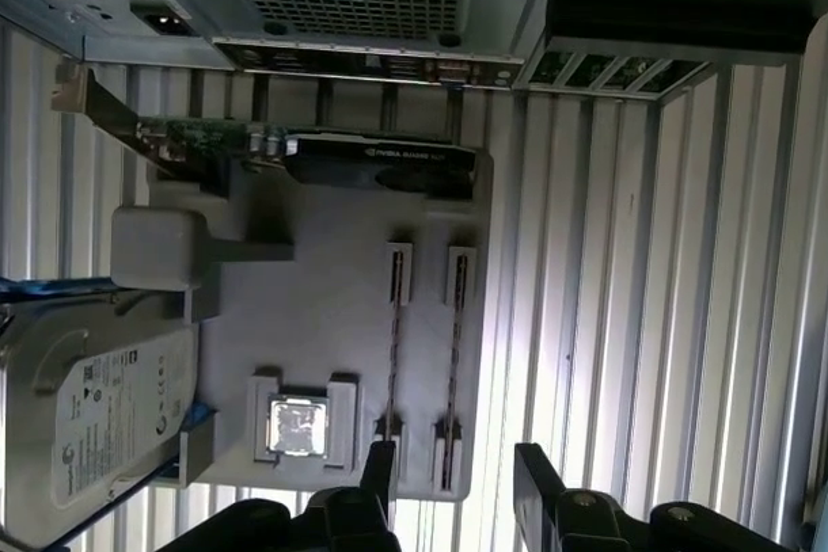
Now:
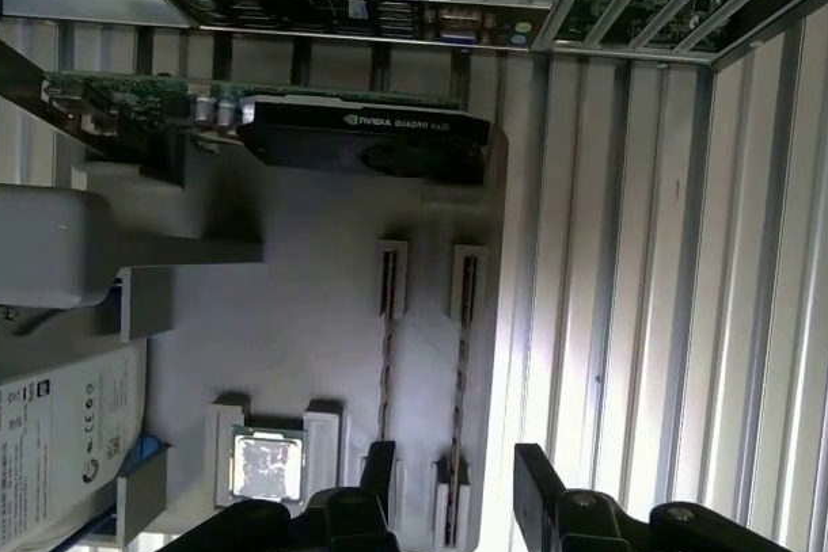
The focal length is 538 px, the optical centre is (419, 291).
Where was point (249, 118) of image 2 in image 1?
[292, 150]
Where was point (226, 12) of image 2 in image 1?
[267, 61]
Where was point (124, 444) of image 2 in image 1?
[183, 406]
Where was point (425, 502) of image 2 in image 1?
[426, 457]
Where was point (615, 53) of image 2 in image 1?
[579, 92]
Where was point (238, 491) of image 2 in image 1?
[273, 447]
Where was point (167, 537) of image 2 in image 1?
[213, 487]
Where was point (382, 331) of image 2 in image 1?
[391, 316]
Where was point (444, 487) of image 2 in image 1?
[441, 441]
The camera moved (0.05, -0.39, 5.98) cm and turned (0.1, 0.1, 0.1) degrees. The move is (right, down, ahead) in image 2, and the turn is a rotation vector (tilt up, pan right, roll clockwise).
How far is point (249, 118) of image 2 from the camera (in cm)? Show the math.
In image 1: (292, 150)
Lens distortion: small
Corrected for the turn = (292, 150) rotated by (-0.1, -0.1, -0.1) degrees = (291, 151)
Shift in x = 291 − 249 = 42 px
Pixels from centre = 291 − 419 = -128 px
Depth = (focal length × move right − pixels from centre × move ahead) / shift = (538 × 0.05 − (-128) × 5.98) / 42 = (26.9 − (-765.44)) / 42 = 792.34 / 42 = 18.9 cm
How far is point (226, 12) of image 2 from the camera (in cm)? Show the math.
In image 1: (267, 61)
Lens distortion: small
Corrected for the turn = (267, 61) rotated by (-0.1, -0.1, -0.1) degrees = (266, 62)
Shift in y = 62 − 12 = 50 px
Pixels from centre = 62 − 291 = -229 px
Depth = (focal length × move down − pixels from centre × move ahead) / shift = (538 × (-0.39) − (-229) × 5.98) / 50 = (-209.82 − (-1369.42)) / 50 = 1159.6 / 50 = 23.2 cm
